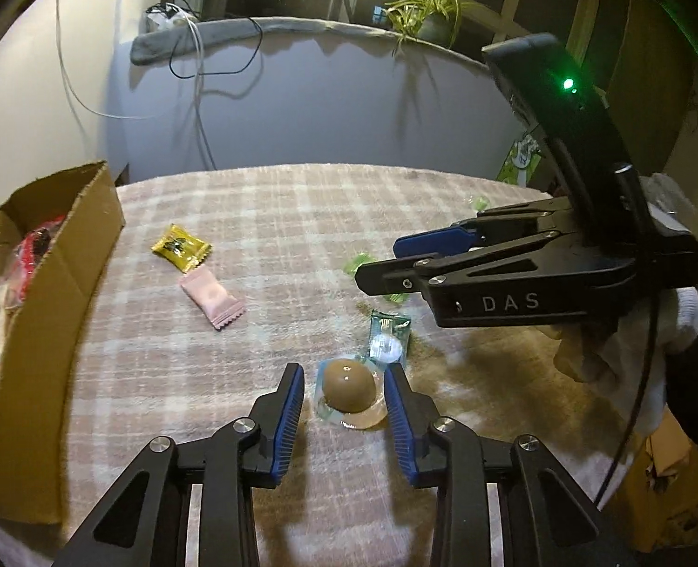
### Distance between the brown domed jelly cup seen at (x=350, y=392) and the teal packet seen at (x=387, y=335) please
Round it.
~5 cm

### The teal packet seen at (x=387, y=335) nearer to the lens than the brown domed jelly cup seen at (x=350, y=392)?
no

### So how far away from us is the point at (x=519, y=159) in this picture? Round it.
~76 cm

